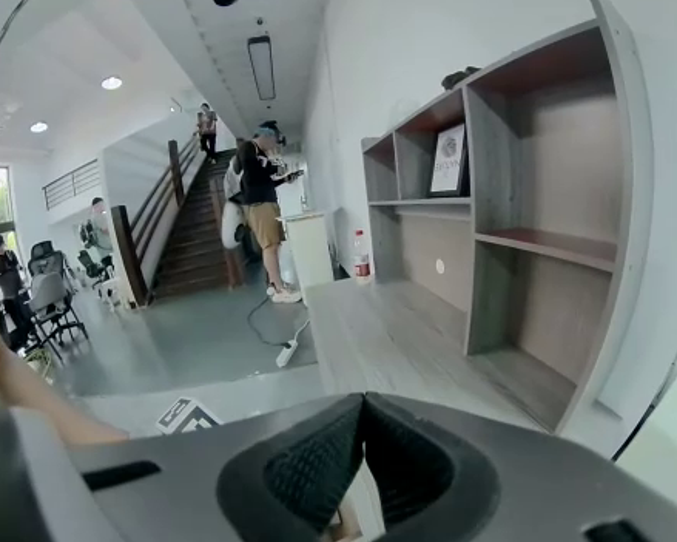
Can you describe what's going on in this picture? A wide-angle view from above a dark gripper shows a bright indoor space with a wooden shelving unit and counter on the right, a staircase with someone on it, a person standing in tan shorts, and office chairs on the left.
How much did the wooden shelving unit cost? The photo can't tell me that.
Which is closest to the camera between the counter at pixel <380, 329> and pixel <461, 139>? pixel <461, 139>
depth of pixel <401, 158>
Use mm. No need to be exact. 609
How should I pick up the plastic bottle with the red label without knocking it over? Grip it gently around its middle and lift it straight up, taking care not to squeeze the thin plastic.
